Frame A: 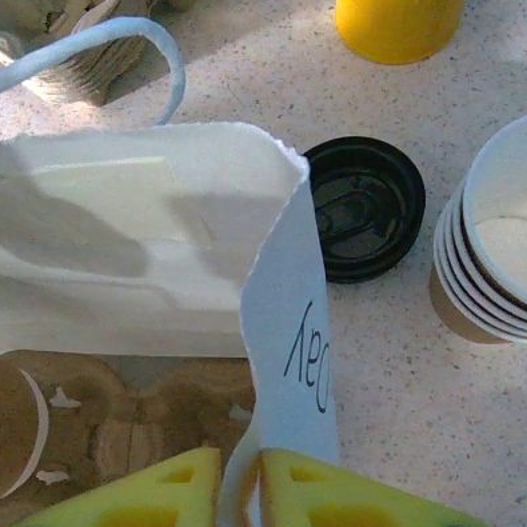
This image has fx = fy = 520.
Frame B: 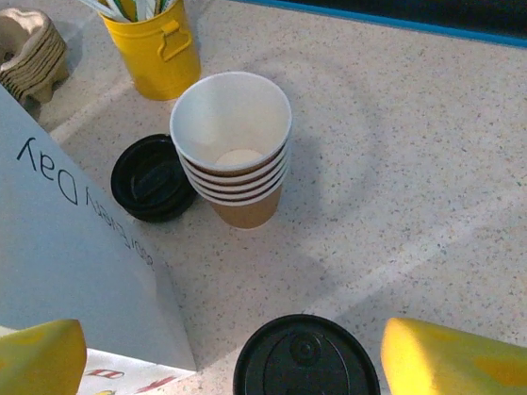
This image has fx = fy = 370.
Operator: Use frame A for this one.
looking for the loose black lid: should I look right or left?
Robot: right
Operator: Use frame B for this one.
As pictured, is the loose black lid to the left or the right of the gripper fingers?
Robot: left
